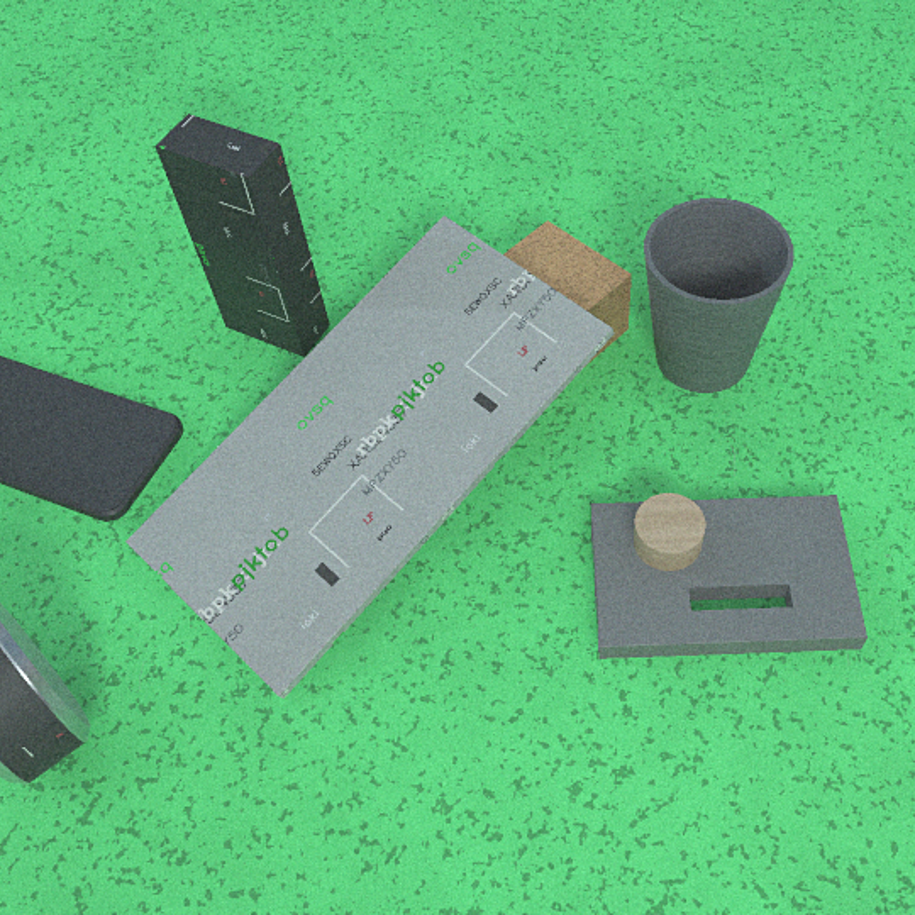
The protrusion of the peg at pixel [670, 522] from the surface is 17 mm.
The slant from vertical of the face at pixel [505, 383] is 75 deg.
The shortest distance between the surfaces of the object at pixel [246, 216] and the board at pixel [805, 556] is 189 mm.
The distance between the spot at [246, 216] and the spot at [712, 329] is 233 mm.
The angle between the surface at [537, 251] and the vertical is 90 deg.
